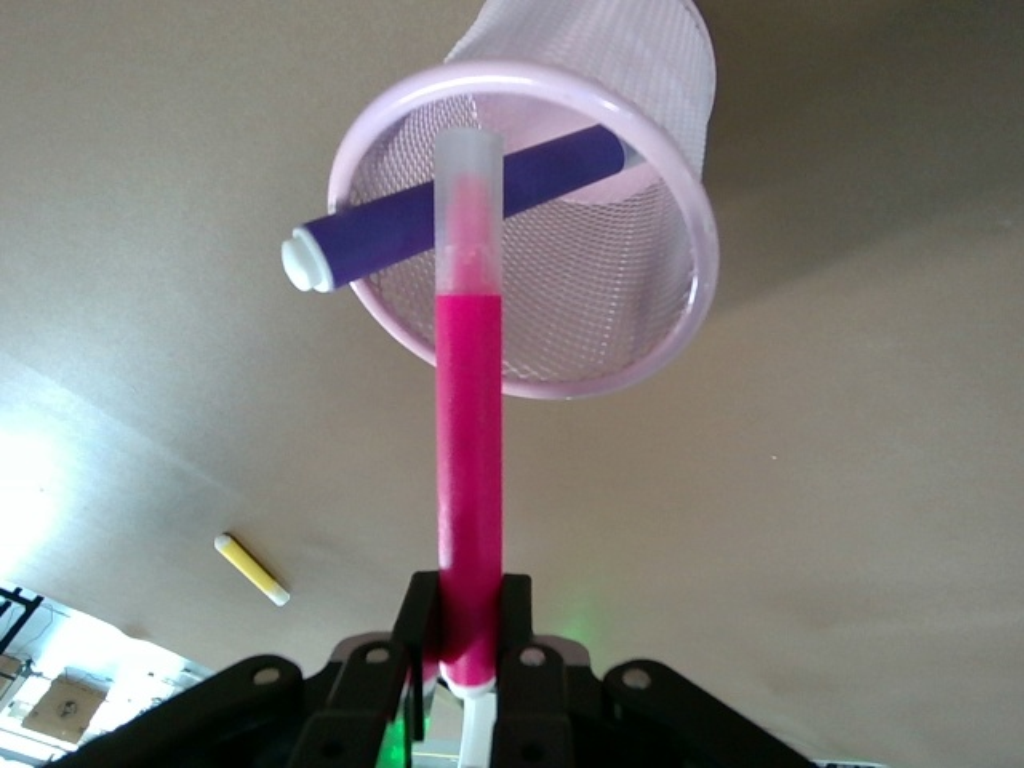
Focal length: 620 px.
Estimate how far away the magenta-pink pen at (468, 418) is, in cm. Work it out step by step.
Actual size: about 12.4 cm
Opposite edges: (468, 128), (468, 696)
Apparent size = 696 - 128 = 568 px
Depth = focal length * actual size / apparent size = 620 * 12.4 / 568 = 13.5 cm
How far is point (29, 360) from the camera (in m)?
0.427
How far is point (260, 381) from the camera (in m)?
0.376
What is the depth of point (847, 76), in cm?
18.2
